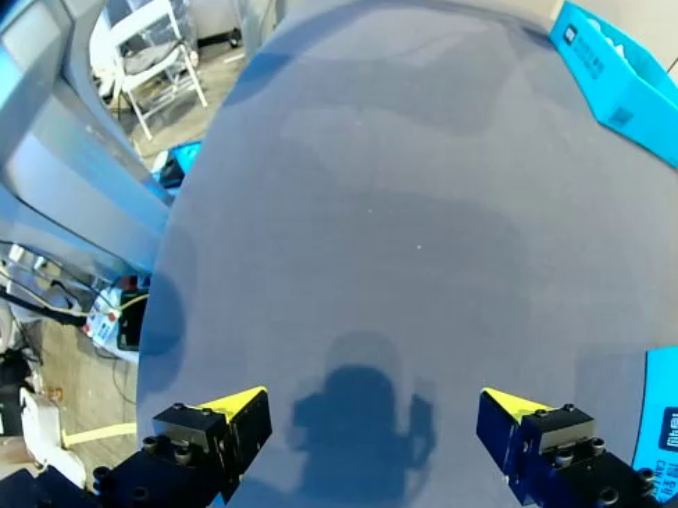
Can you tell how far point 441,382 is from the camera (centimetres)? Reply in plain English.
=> Point 441,382 is at a depth of 23.8 centimetres.
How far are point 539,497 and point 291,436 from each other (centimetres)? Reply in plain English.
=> In the real scene, point 539,497 and point 291,436 are separated by 24.1 centimetres, point to point.
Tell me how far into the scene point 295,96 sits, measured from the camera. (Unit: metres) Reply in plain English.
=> The estimated depth of point 295,96 from the camera is 0.386 metres.
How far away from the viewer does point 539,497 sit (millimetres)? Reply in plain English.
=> The z-distance from the camera to point 539,497 is 43 millimetres.
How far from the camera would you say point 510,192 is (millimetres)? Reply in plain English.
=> Point 510,192 lies at roughly 299 millimetres from the camera.
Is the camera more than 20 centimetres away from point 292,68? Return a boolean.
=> True
